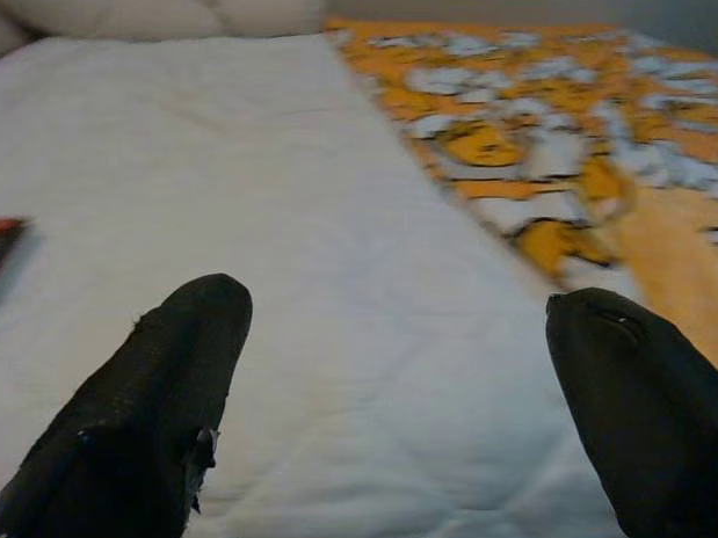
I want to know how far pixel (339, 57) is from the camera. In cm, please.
97.0
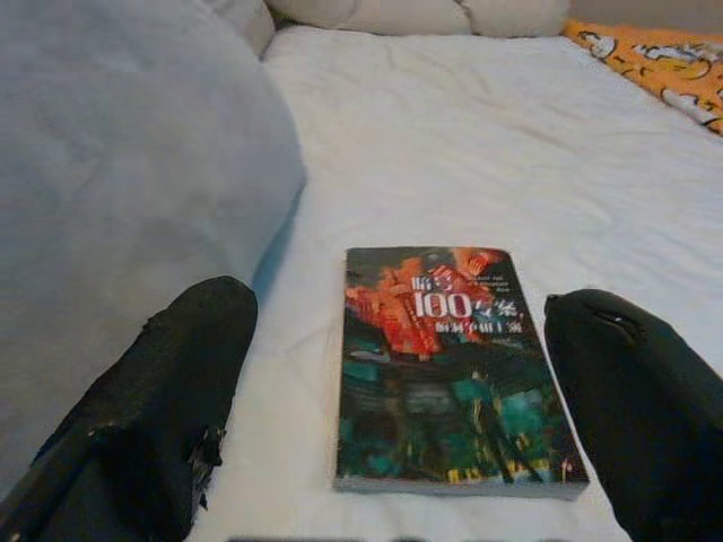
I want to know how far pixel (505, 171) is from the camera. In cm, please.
56.1
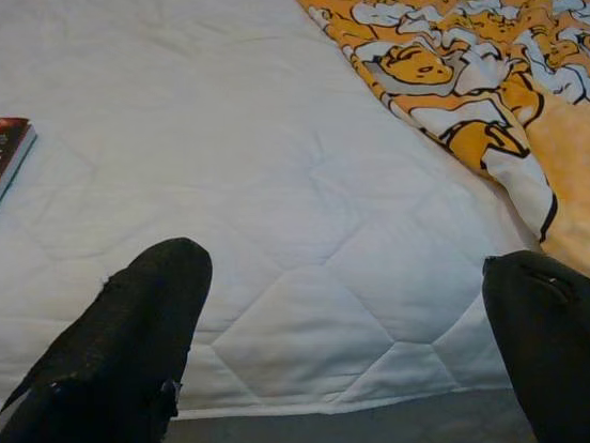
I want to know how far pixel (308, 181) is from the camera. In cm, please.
45.5
